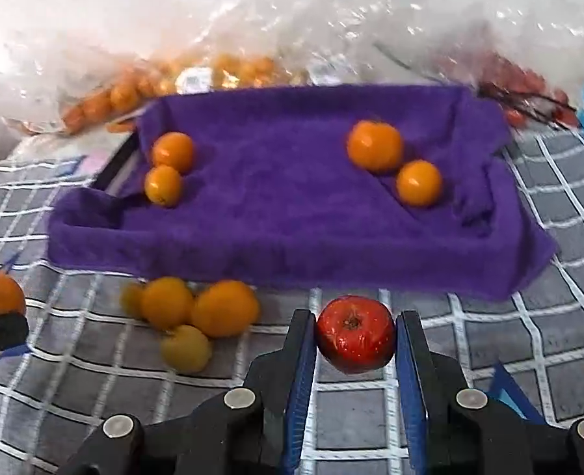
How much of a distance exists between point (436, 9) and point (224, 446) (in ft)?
1.42

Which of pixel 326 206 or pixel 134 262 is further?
pixel 326 206

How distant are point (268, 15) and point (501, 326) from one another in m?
0.40

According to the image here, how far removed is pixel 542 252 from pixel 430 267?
0.270ft

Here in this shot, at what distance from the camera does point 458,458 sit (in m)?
0.06

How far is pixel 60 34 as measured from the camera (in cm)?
37.7

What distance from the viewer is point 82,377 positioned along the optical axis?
0.735ft

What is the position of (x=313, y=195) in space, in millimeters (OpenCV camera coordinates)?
(17, -32, 306)

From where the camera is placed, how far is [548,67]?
0.35 m

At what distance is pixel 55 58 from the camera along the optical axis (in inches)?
14.67

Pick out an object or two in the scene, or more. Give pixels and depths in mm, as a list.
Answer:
- red apple (354, 334): 103 mm

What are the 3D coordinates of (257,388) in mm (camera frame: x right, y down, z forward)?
(-8, 33, 83)

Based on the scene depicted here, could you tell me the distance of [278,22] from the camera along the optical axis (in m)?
0.41

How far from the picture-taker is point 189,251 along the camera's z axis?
250mm

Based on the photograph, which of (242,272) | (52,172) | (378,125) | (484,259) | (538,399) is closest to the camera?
(538,399)

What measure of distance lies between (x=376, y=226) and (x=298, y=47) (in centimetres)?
23.4

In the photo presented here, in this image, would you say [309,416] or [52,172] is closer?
[309,416]

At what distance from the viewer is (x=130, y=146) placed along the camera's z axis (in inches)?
14.24
